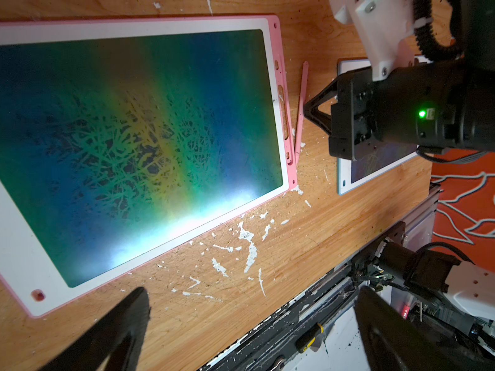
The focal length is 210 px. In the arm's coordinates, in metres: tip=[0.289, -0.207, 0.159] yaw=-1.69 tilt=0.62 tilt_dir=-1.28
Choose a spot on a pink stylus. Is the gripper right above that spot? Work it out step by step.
Pink stylus: at (305, 65)
Where the gripper would land: (176, 206)
Gap right in the picture ≈ 0.165 m
Gap up in the picture ≈ 0.141 m
Picture right, in the arm's axes = (cos(yaw), sin(yaw)) = (cos(-1.69), sin(-1.69)) = (-0.119, -0.993)
Picture up, in the arm's axes = (-sin(yaw), cos(yaw)) = (0.993, -0.119)
Move = gap right × picture right + gap up × picture up = 0.165 × (-0.119, -0.993) + 0.141 × (0.993, -0.119) = (0.120, -0.181) m
Goal = tip + move = (0.289, -0.207) + (0.120, -0.181) = (0.409, -0.388) m
Distance to move = √(0.120² + (-0.181)²) = 0.217 m
Lined up (within 0.02 m)? 0.217 ≥ 0.02, so no
